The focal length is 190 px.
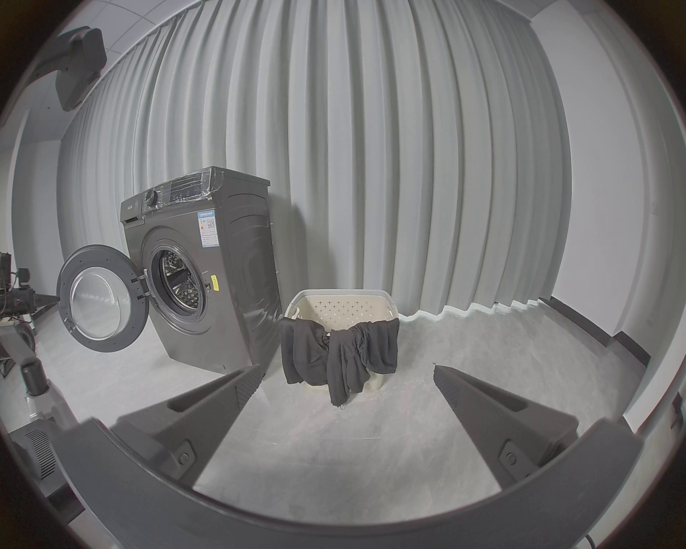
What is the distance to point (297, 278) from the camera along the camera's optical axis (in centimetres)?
113.8

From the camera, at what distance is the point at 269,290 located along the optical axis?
840 millimetres

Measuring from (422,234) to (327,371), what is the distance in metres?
0.85

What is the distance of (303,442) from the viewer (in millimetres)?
472

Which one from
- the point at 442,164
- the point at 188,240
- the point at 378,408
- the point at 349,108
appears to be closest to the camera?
the point at 188,240

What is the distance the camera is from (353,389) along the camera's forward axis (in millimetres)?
566

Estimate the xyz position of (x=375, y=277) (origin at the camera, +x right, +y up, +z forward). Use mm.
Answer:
(190, -19, 1084)

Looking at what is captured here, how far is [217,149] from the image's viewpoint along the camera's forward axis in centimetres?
84.2

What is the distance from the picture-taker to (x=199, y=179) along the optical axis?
42.3 centimetres

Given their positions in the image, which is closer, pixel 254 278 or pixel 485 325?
pixel 254 278

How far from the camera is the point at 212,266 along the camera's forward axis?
0.52m

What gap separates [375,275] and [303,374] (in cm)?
68.9

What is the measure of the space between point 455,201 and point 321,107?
2.946 ft

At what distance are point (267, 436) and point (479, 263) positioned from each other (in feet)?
4.60

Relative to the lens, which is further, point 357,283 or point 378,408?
point 357,283

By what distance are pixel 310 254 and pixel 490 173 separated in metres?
1.16

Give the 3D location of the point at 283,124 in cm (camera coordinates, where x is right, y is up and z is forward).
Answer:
(-32.9, 82.6, 82.7)

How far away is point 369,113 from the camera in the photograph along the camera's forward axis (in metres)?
0.80

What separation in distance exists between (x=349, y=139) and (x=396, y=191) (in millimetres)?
367

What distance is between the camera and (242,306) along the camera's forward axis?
606 millimetres

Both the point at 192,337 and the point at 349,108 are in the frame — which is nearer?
the point at 192,337

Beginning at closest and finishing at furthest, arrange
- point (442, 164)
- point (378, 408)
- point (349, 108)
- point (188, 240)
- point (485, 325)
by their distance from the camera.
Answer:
point (188, 240)
point (378, 408)
point (349, 108)
point (442, 164)
point (485, 325)

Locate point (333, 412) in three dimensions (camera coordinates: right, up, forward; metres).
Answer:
(-0.034, -0.508, 0.588)
